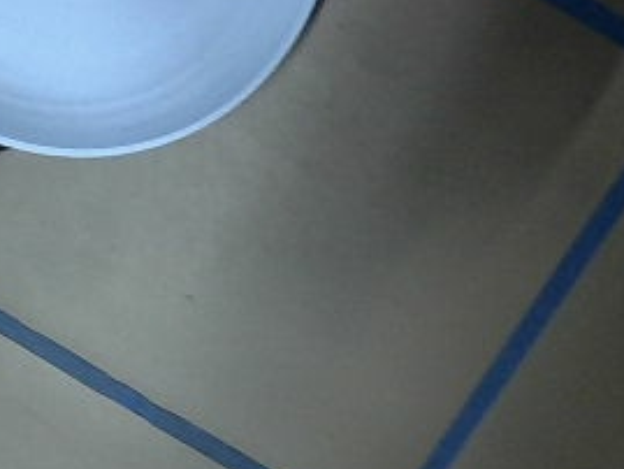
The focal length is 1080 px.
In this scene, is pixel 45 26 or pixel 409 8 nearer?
pixel 45 26

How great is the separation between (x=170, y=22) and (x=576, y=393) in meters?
0.233

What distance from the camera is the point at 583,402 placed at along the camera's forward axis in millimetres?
479

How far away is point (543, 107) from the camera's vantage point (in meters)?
0.457

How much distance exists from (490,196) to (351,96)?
0.071m

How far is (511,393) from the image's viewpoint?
1.568 ft

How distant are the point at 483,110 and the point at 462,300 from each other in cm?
8.0

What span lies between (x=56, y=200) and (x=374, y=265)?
13.9cm

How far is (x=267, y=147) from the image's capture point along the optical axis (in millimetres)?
456

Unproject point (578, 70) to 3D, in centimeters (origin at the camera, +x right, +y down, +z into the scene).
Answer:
(10.5, -6.5, 45.5)

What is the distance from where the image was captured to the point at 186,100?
1.336 ft

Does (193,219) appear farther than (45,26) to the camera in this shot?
Yes

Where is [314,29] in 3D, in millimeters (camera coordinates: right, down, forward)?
(0, -84, 448)

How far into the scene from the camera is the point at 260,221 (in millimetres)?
461

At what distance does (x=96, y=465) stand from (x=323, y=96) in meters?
0.192

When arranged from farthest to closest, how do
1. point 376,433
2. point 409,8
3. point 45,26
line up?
point 376,433
point 409,8
point 45,26

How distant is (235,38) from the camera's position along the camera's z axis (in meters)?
0.410

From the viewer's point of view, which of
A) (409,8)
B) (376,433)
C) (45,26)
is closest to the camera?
(45,26)

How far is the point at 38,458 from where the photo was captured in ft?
1.560

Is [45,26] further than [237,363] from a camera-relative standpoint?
No

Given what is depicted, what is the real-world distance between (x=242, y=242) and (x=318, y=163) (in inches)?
1.83

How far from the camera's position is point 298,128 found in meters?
0.455

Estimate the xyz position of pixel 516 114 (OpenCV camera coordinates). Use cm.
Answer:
(8.2, -4.8, 45.8)
